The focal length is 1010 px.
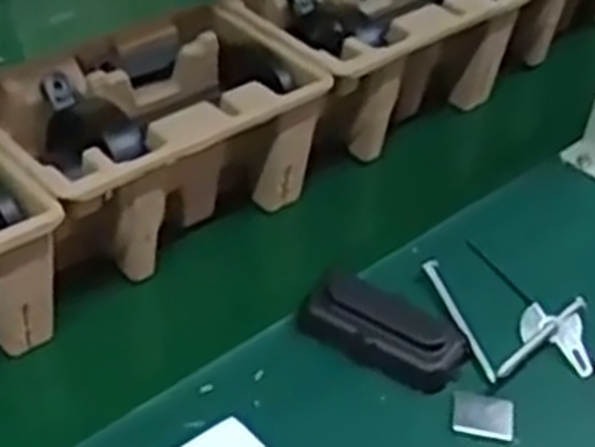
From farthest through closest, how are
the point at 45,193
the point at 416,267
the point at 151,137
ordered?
the point at 416,267 > the point at 151,137 > the point at 45,193

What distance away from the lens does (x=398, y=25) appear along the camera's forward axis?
30.87 inches

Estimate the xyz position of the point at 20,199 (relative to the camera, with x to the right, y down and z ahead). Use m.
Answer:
(-0.165, -0.014, 0.600)

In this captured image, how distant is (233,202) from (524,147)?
35.4 centimetres

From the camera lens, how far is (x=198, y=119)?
2.184ft

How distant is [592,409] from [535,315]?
0.075 m

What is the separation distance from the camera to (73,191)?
60.1 cm

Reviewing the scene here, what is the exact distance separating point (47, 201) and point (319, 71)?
0.754 ft

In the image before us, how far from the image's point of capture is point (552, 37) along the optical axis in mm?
966

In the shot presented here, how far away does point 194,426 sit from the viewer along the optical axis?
0.582 meters

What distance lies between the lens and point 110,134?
66.5 cm

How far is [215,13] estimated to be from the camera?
79.5 centimetres

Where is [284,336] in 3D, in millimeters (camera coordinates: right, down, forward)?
(-9, 74, 661)

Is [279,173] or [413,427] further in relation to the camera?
[279,173]

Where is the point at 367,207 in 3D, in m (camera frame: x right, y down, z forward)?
(0.058, -0.013, 0.839)

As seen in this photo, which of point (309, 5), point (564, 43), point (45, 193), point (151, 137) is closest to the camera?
point (45, 193)

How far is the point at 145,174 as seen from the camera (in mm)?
631

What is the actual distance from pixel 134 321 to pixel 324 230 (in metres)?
0.182

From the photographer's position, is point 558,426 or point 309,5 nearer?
point 558,426

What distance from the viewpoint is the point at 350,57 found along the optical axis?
75.1 centimetres

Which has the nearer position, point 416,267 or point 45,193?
point 45,193

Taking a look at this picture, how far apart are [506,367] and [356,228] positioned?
0.229 meters

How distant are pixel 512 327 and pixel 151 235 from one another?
25.0 centimetres
